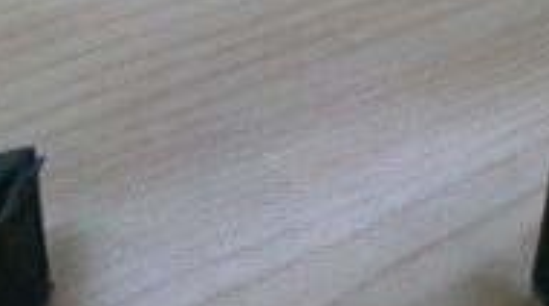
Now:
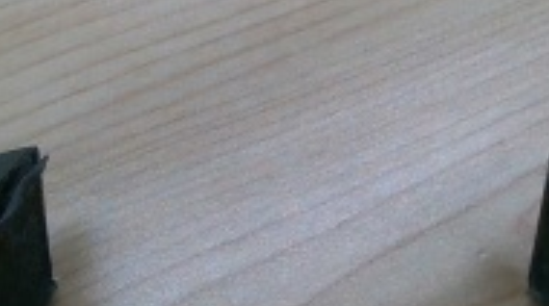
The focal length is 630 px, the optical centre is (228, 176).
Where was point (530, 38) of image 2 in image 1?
[540, 56]
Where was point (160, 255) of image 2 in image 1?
[176, 260]
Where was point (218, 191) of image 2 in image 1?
[234, 198]
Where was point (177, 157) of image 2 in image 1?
[194, 162]
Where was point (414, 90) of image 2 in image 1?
[428, 103]
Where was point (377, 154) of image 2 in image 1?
[391, 165]
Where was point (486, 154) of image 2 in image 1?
[498, 168]
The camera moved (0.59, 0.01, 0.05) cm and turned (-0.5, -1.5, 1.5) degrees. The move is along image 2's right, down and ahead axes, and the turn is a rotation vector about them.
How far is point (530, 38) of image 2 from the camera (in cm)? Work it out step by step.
Match in image 1: (540, 56)
Lens distortion: small
Without the rotation = (540, 56) rotated by (0.5, 1.5, -1.5) degrees = (558, 40)
Parallax in x = 558 - 530 = 28 px
Pixels from centre = 558 - 228 = 330 px
Depth = (focal length * move right - pixels from centre * move ahead) / parallax = (630 * 0.59 - 330 * 0.05) / 28 = (371.7 - 16.5) / 28 = 355.2 / 28 = 12.7 cm
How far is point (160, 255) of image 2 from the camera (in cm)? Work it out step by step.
Match in image 1: (176, 260)
Lens distortion: small
Without the rotation = (176, 260) rotated by (0.5, 1.5, -1.5) degrees = (195, 255)
Parallax in x = 195 - 160 = 35 px
Pixels from centre = 195 - 228 = -33 px
Depth = (focal length * move right - pixels from centre * move ahead) / parallax = (630 * 0.59 - (-33) * 0.05) / 35 = (371.7 - (-1.65)) / 35 = 373.35 / 35 = 10.7 cm
